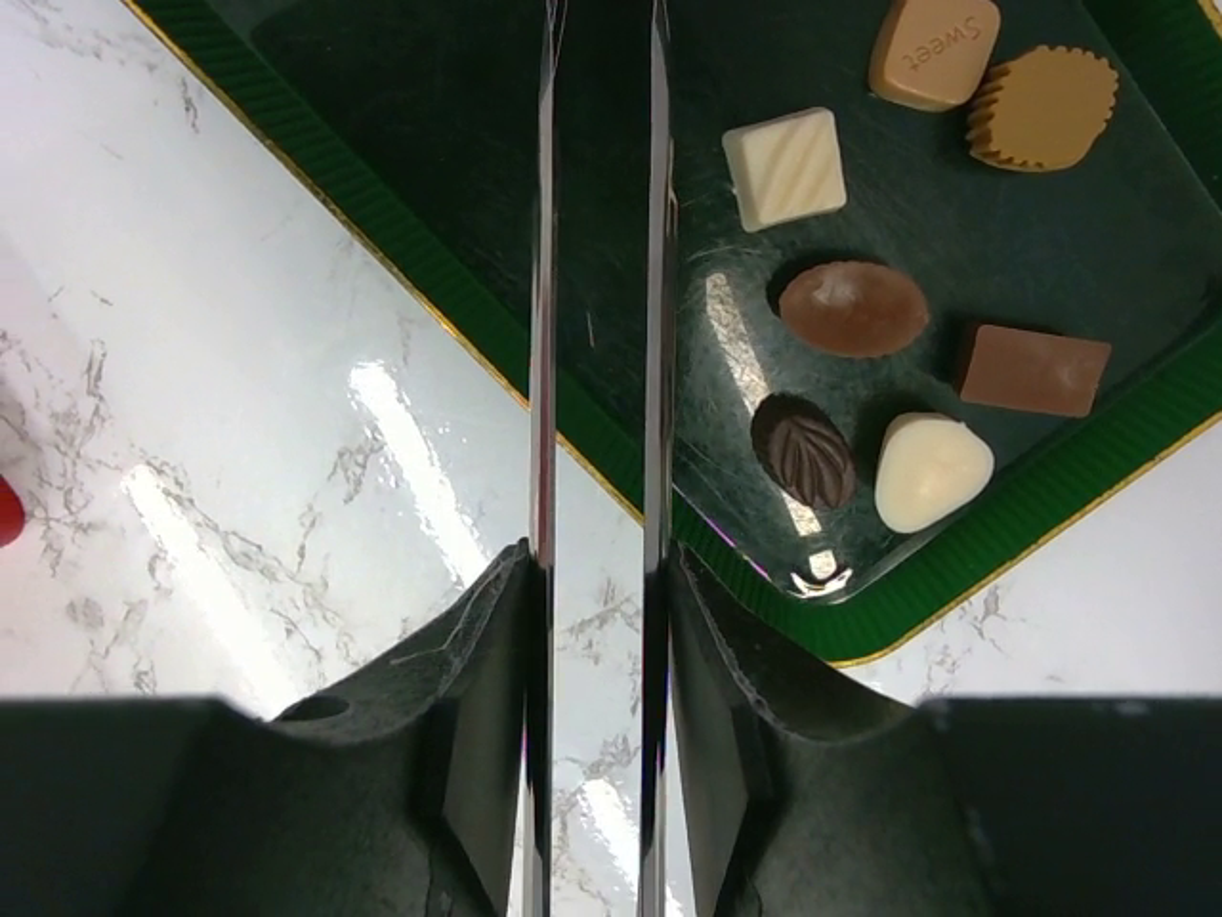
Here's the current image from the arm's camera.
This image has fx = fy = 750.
The range from the camera to the dark green tray near column 1070, row 478 is 21 centimetres.
Measured across, the white square near column 785, row 169 comes to 3 centimetres.
The estimate for the length of the dark leaf near column 804, row 449 is 4 centimetres.
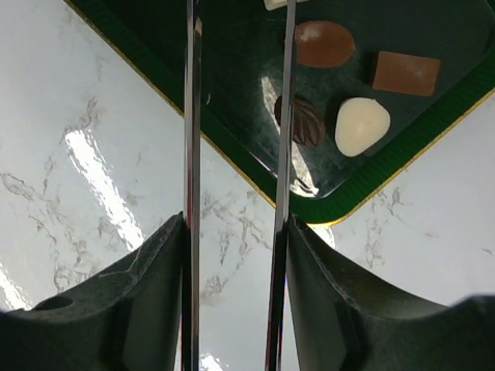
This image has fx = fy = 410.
The range from the camera to the chocolate near column 326, row 44 is 22 centimetres.
Measured across, the chocolate near column 326, row 44 comes to 3 centimetres.
